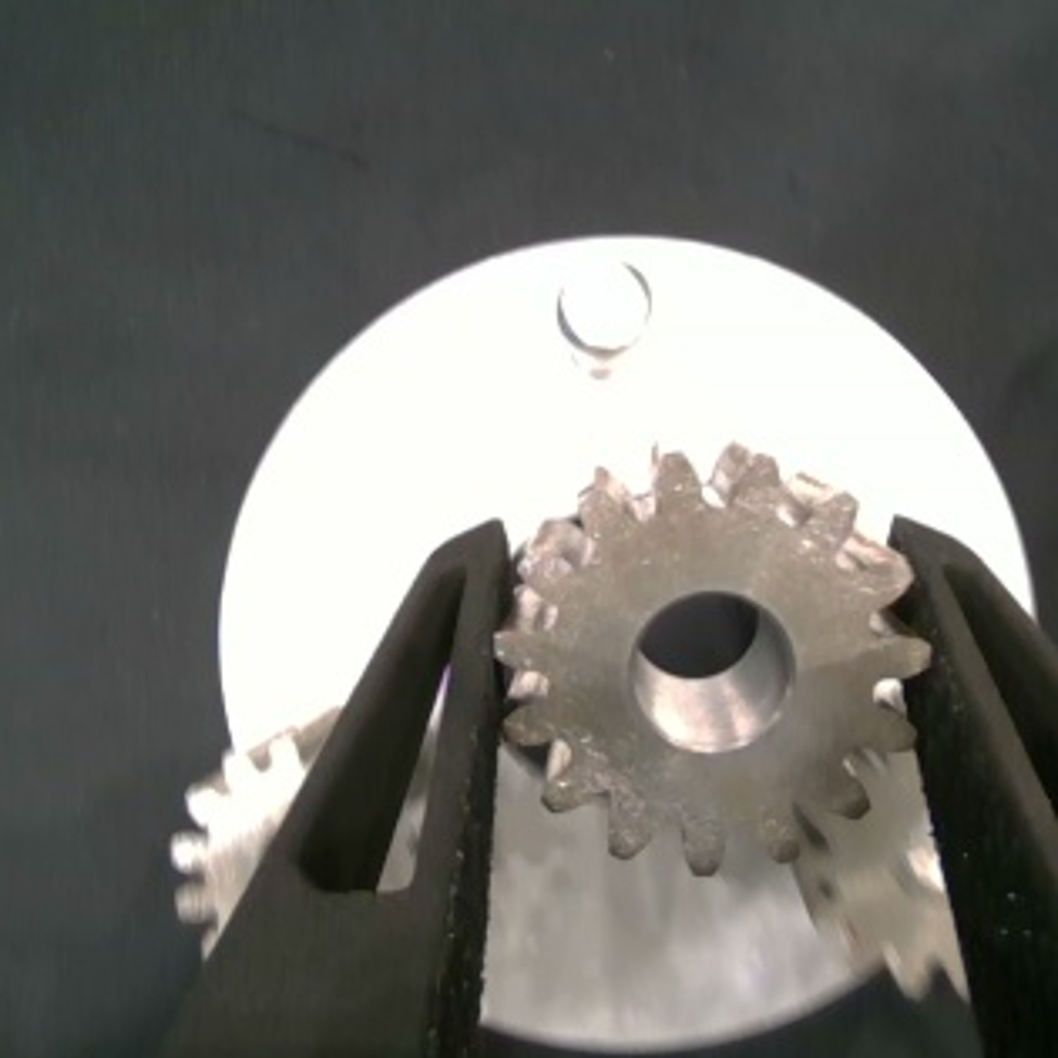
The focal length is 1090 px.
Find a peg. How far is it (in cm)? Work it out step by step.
Pixel: (602, 317)
Endpoints: (573, 345), (639, 278)
Size in the image = √((639 − 573)² + (345 − 278)²) = 94 px
Physical size ≈ 1.3 cm
Distance from the camera = focal length × physical size / size in the image = 1090 × 1.3 / 94 = 15.1 cm
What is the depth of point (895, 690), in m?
0.107
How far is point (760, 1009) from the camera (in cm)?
19.0
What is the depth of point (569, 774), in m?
0.104
